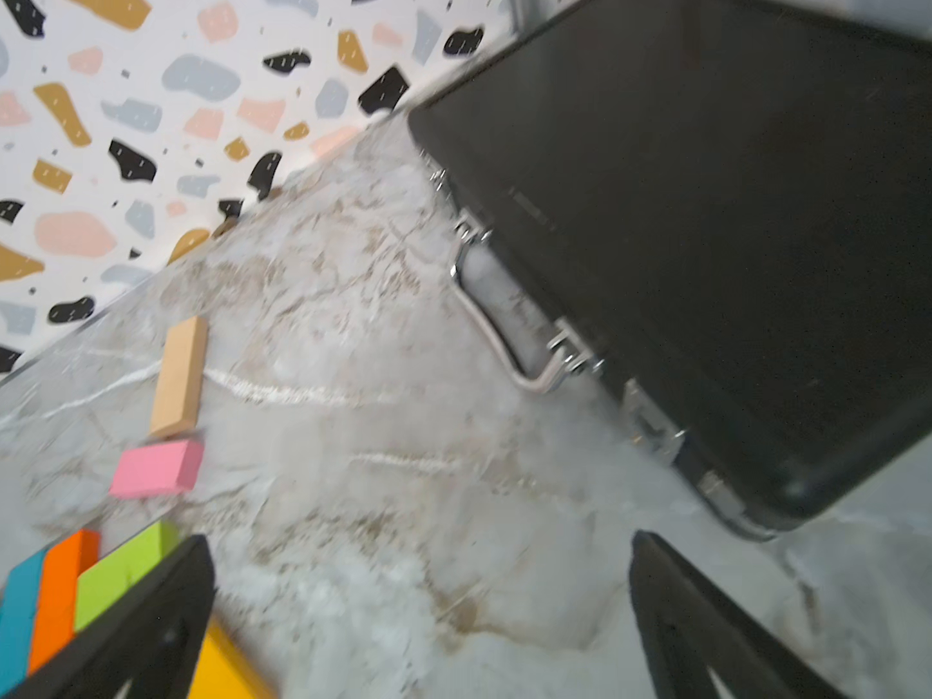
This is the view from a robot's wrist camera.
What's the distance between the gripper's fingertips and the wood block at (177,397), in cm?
approx 29 cm
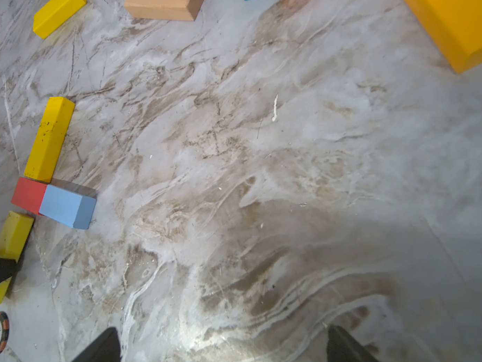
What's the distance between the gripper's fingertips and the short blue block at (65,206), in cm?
approx 20 cm
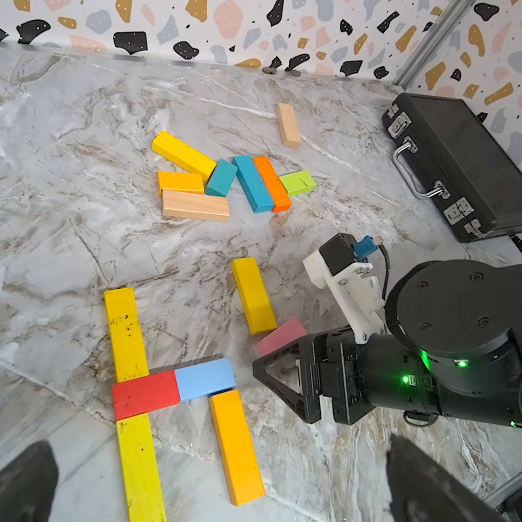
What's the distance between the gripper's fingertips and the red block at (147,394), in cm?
approx 24 cm
